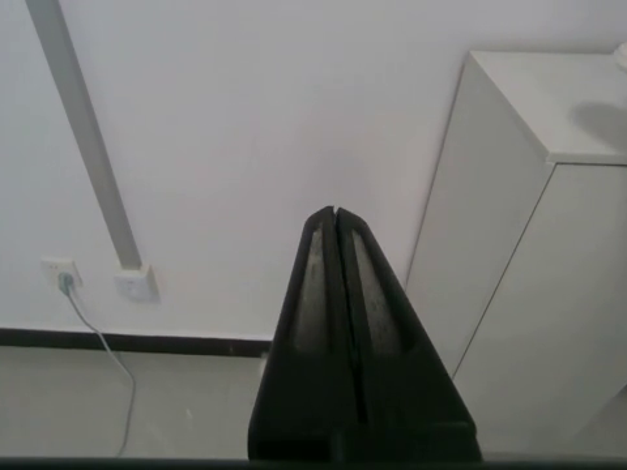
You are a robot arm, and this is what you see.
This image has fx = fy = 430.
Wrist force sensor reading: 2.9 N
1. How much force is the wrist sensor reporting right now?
The wrist sensor is reporting 2.9 N.
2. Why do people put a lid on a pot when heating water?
A lid keeps the heat in, so the water boils faster.
3. Could you estimate how far the point at (391, 197) is from the camera in centimetres? Answer in JSON.
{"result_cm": 68.3}
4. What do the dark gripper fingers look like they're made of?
Probably black plastic or rubber
5. What depth does the camera see the wall at (274, 106) at in centimetres? Answer in JSON.
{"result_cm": 58.5}
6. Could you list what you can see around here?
I can see a white wall with outlets, a plugged-in cable, a grey strip, a white cabinet, the floor and a black gripper.
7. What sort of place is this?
Indoors, in a plain room
8. the depth at the point at (537, 406) in centimetres? Answer in JSON.
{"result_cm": 63.8}
9. Work out whether the point at (622, 88) or the point at (213, 75) is the more distant one. Answer in JSON.
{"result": "point at (213, 75)"}
